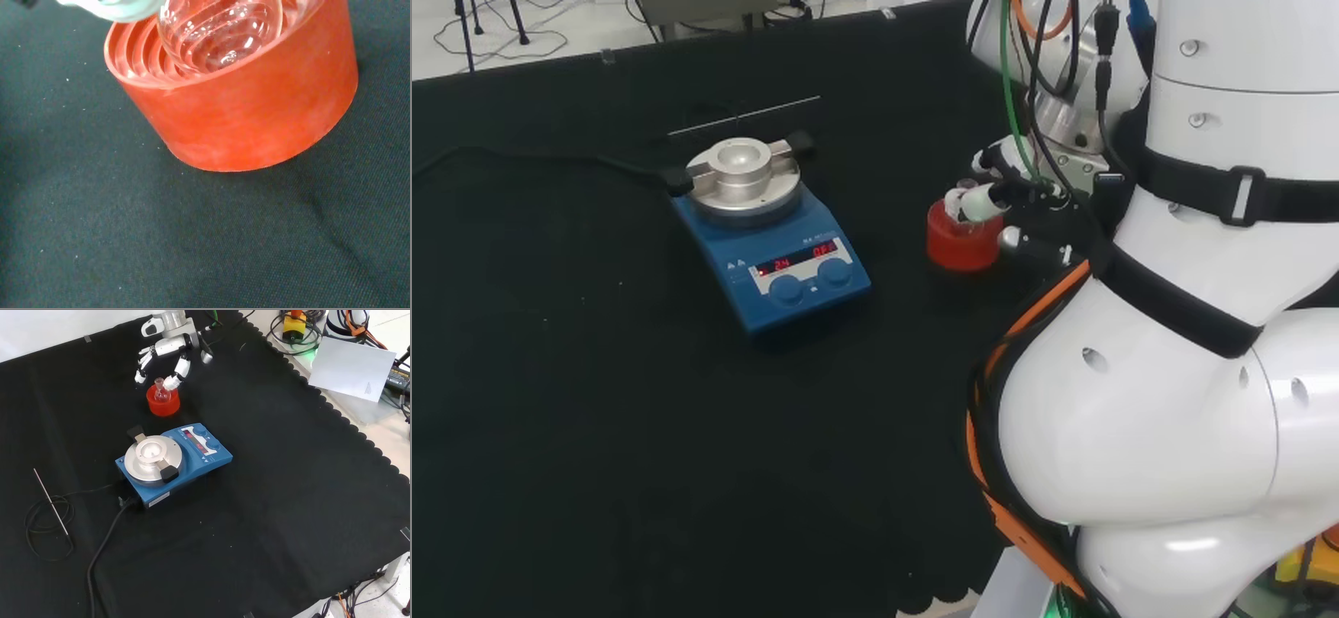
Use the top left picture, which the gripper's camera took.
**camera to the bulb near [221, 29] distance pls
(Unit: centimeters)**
15.3 centimeters.

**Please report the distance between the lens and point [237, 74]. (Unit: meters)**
0.119 meters.

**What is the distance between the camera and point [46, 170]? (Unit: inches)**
I'd say 8.2 inches.

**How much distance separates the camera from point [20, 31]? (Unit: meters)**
It's 0.330 meters away.

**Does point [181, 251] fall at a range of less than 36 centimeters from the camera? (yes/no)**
yes

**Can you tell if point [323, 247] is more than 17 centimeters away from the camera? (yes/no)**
no

